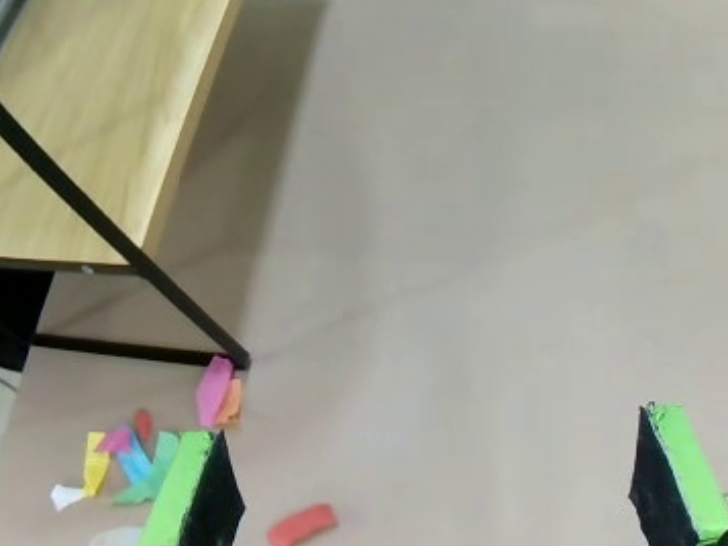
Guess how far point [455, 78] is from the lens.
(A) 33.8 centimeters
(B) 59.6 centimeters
B
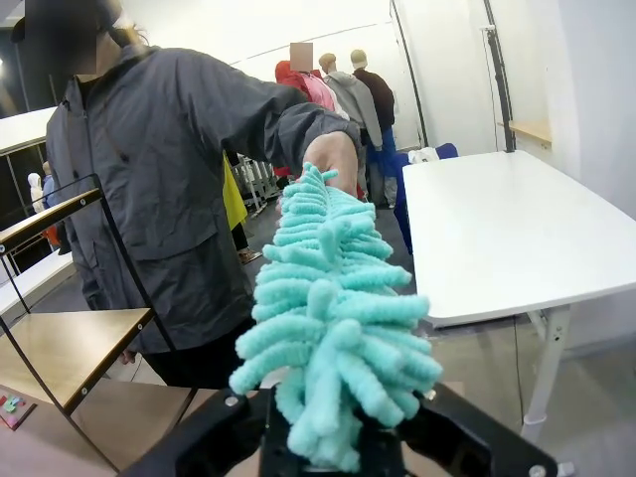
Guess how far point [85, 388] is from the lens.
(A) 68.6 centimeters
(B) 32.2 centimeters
B
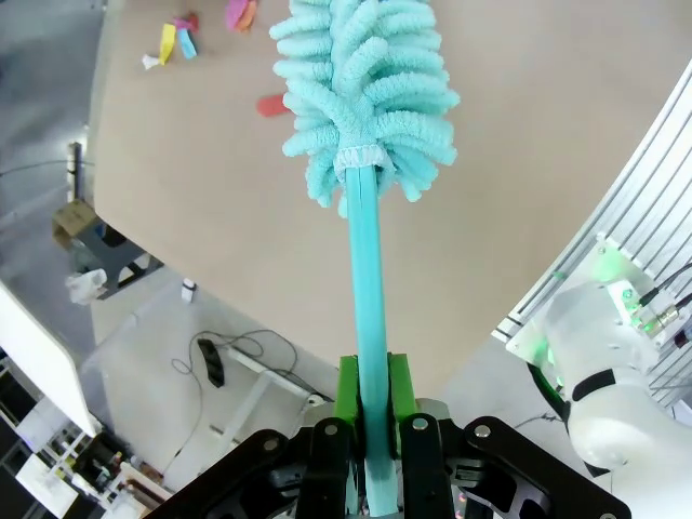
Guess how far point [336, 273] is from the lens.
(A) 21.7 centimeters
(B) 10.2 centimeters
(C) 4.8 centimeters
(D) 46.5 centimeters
D
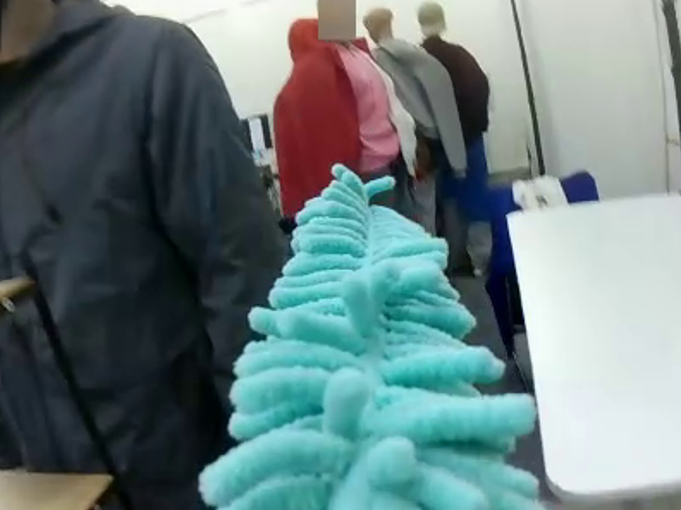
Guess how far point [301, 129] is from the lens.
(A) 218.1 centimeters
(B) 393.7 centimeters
A
